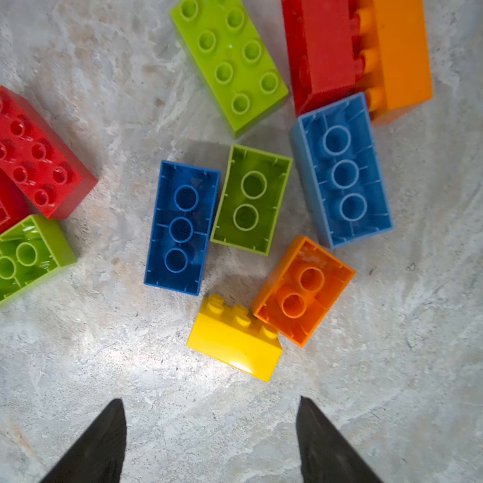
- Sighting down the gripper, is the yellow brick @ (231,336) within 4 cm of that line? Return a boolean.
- true
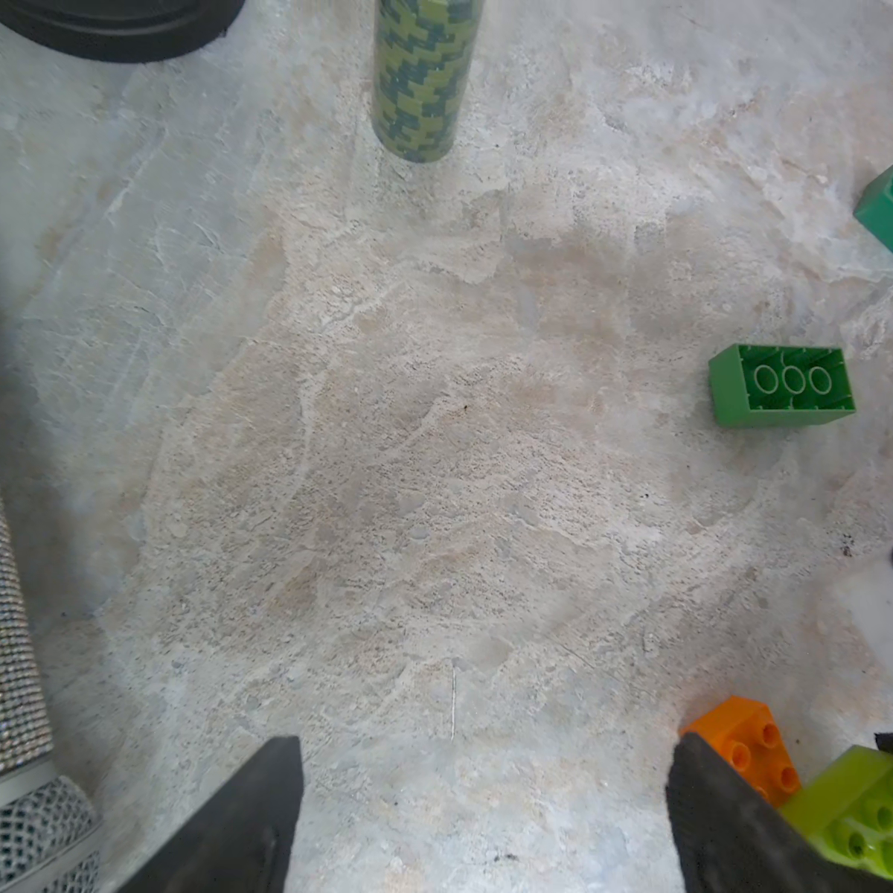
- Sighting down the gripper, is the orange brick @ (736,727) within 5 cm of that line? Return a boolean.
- false
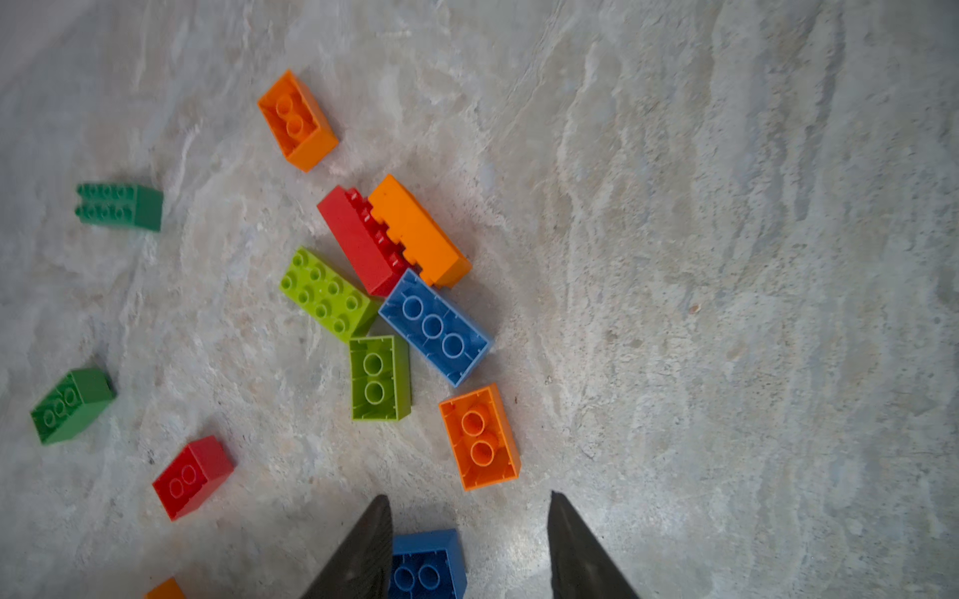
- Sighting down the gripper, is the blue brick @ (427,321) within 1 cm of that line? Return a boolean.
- false
